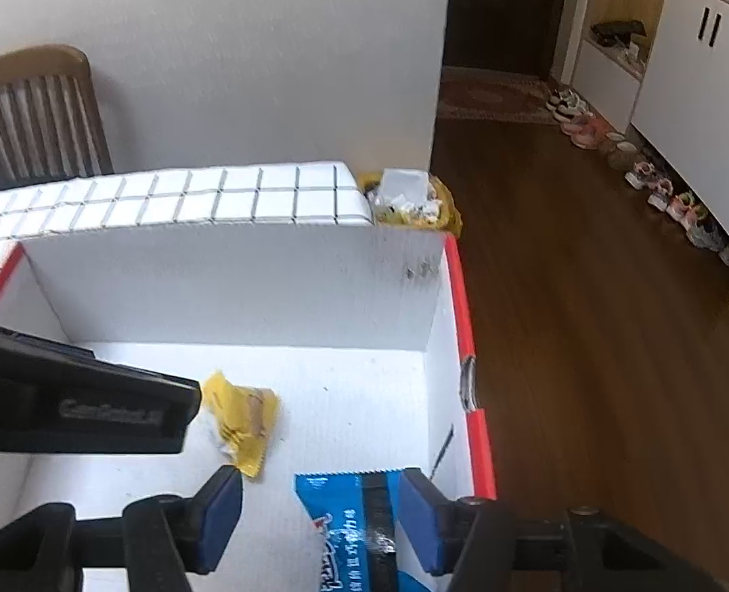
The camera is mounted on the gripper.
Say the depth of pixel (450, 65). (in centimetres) The depth of pixel (450, 65) is 257.9 cm.
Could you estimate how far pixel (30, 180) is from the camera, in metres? The camera is separated from pixel (30, 180) by 1.075 m.
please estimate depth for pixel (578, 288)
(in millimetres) The camera sees pixel (578, 288) at a depth of 1505 mm.
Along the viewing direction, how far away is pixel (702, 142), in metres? Pixel (702, 142) sits 1.580 m from the camera.
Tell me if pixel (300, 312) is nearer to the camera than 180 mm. Nope
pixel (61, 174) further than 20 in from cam Yep
